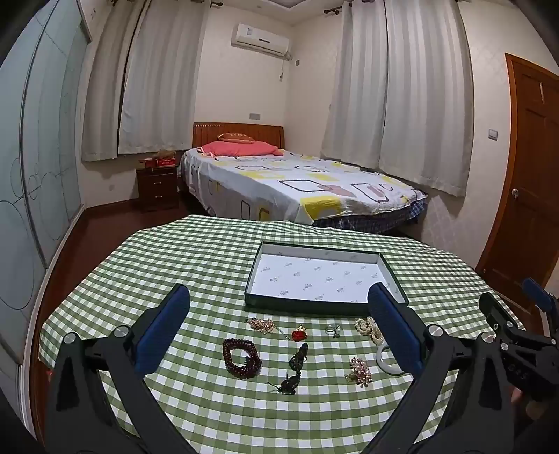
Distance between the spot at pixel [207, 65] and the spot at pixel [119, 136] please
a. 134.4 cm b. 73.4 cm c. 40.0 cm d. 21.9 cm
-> a.
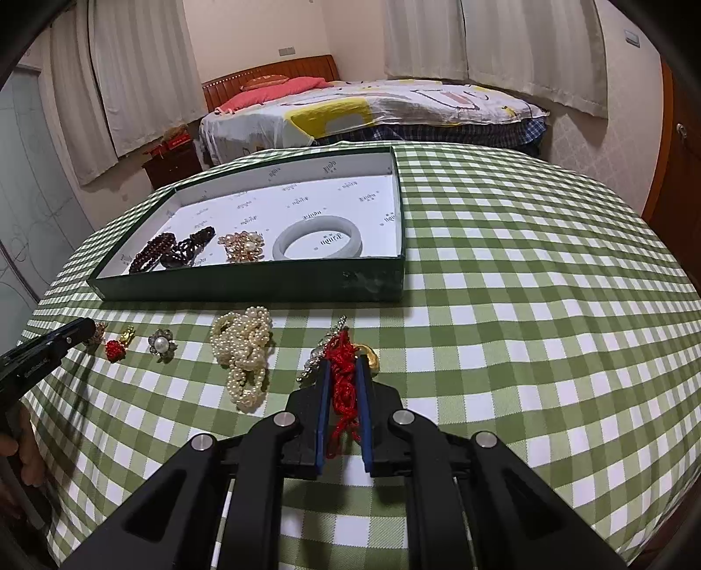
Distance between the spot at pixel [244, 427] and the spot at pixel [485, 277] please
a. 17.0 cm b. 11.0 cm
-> a.
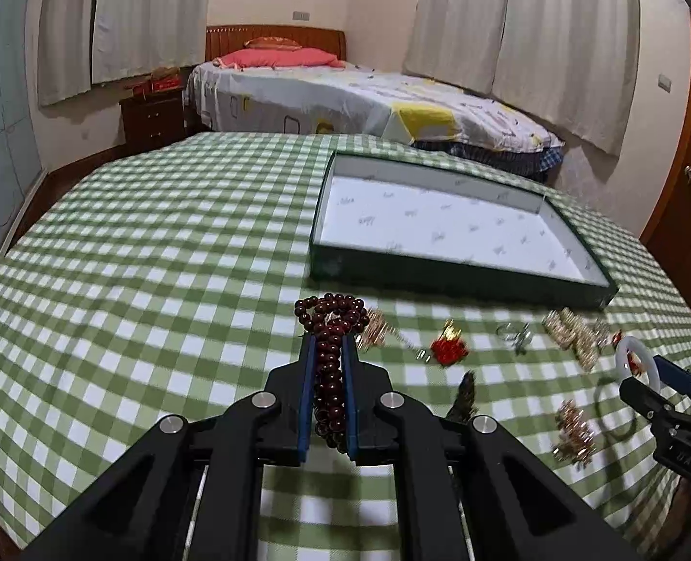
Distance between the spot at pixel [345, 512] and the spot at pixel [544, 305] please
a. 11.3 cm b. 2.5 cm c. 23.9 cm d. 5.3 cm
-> c.
